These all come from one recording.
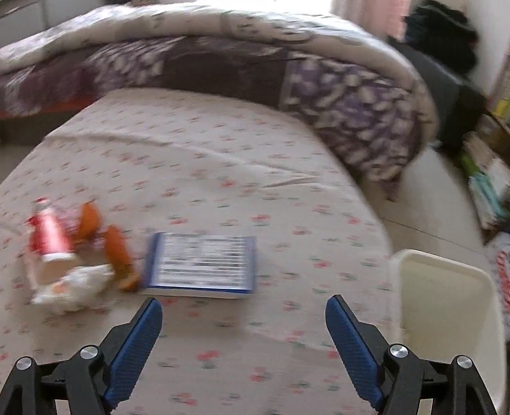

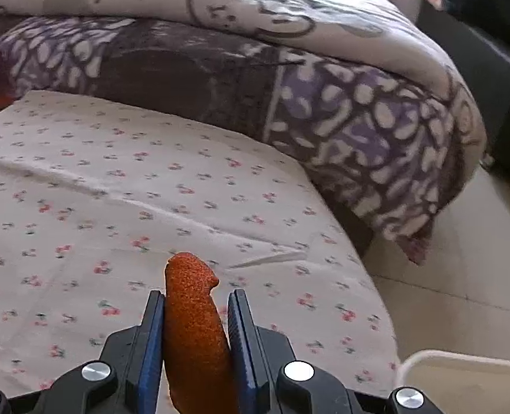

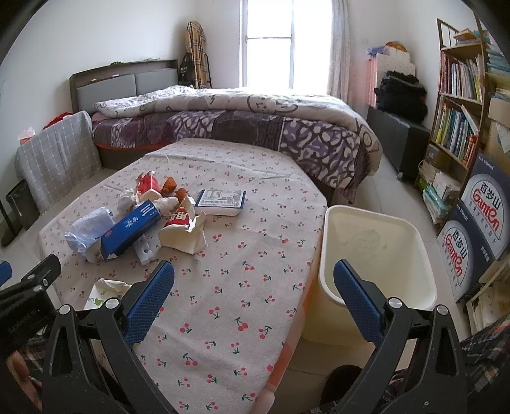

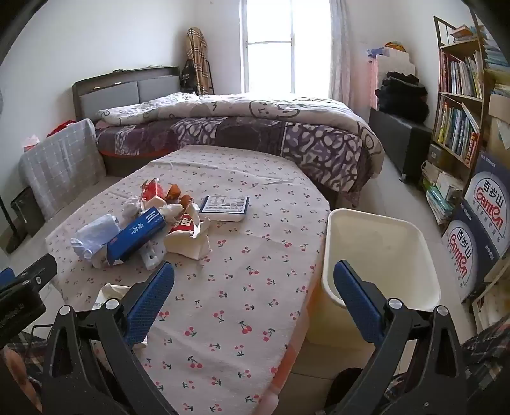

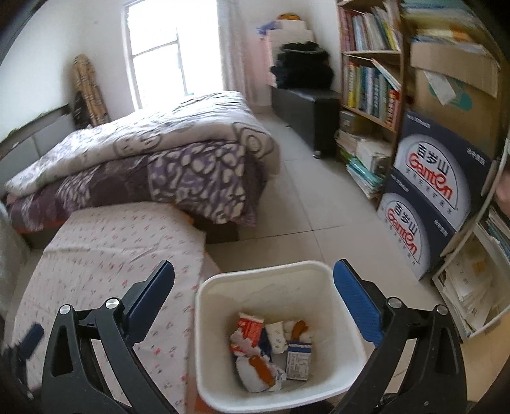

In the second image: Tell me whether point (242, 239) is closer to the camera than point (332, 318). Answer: nope
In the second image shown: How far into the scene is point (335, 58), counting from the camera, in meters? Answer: approx. 0.497 m
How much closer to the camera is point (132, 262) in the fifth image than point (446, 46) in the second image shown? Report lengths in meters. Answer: 1.124 m
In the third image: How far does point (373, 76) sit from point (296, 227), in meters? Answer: approx. 2.156 m
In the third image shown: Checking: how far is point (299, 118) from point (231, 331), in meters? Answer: approx. 0.655 m
